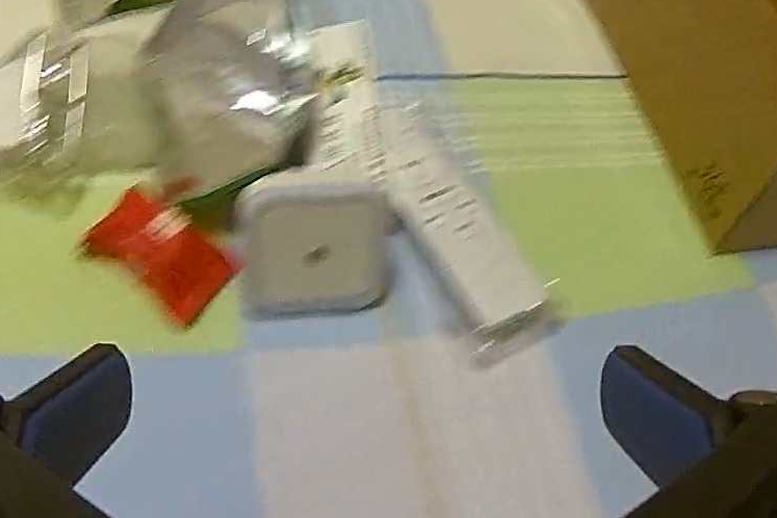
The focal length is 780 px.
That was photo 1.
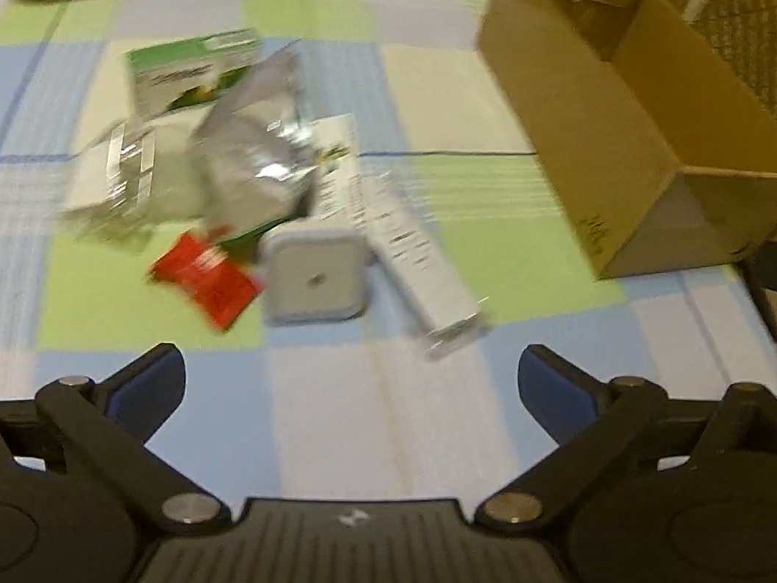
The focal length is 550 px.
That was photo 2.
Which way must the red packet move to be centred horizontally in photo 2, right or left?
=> right
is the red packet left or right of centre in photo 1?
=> left
